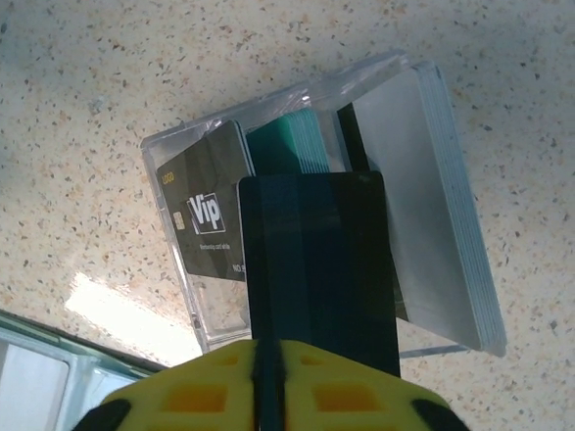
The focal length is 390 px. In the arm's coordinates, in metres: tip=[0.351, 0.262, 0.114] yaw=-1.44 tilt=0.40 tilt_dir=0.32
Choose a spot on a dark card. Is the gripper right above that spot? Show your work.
Dark card: at (317, 263)
Where the gripper would land: (274, 326)
Gap right in the picture: about 0.013 m
Gap up in the picture: about 0.017 m
Picture right, in the arm's axes = (cos(yaw), sin(yaw)) = (cos(-1.44), sin(-1.44)) = (0.130, -0.991)
Picture up, in the arm's axes = (-sin(yaw), cos(yaw)) = (0.991, 0.130)
Move = gap right * picture right + gap up * picture up = 0.013 * (0.130, -0.991) + 0.017 * (0.991, 0.130) = (0.019, -0.011) m
Target = tip + move = (0.351, 0.262) + (0.019, -0.011) = (0.370, 0.251) m
Distance to move = sqrt(0.019^2 + (-0.011)^2) = 0.022 m
Lined up (within 0.02 m)? 0.022 >= 0.02, so no
